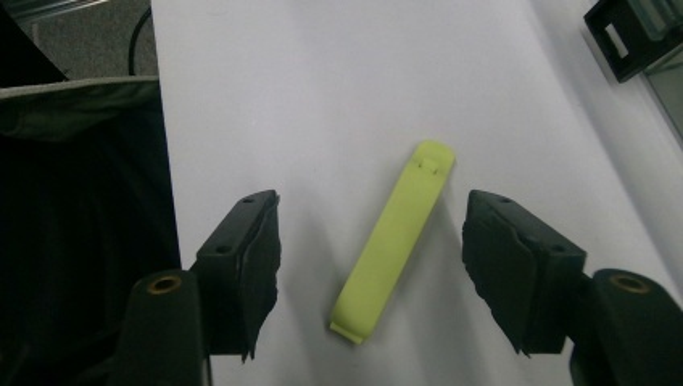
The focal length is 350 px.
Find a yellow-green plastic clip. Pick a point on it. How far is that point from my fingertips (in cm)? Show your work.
Where the fingertips would meet: at (368, 213), depth ≈ 11.2 cm
Yellow-green plastic clip: at (393, 242), depth ≈ 10.6 cm
Forward = object depth - fingertip depth = 10.6 - 11.2 = -0.6 cm
Right of the fingertips ≈ 0.7 cm
Down from the fingertips ≈ 0.8 cm
Straight-line distance = sqrt(forward^2 + right^2 + down^2) = sqrt((-0.6)^2 + 0.7^2 + 0.8^2) = 1.2 cm
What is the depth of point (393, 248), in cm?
10.6
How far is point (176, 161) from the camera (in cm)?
12.8
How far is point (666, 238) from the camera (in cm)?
10.6
